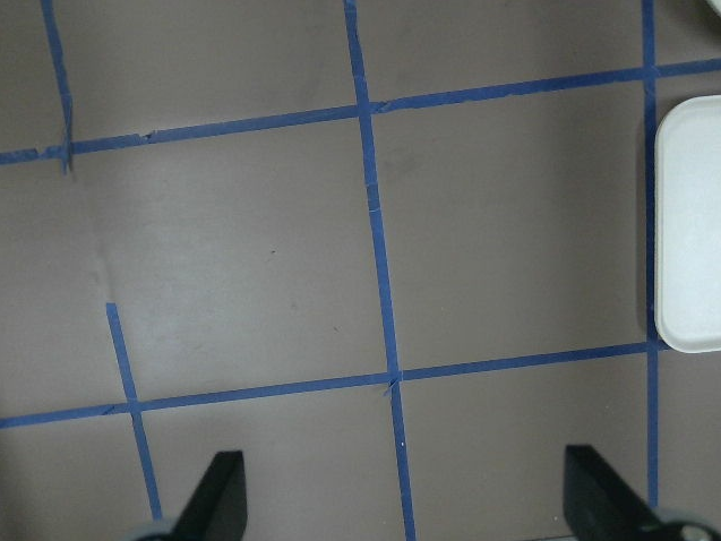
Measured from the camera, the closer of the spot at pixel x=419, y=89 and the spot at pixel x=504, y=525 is the spot at pixel x=419, y=89.
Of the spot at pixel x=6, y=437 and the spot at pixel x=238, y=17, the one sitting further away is the spot at pixel x=6, y=437.
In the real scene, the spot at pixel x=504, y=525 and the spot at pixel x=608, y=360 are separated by 196 mm, point to point.
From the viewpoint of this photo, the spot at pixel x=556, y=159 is 448 mm away.
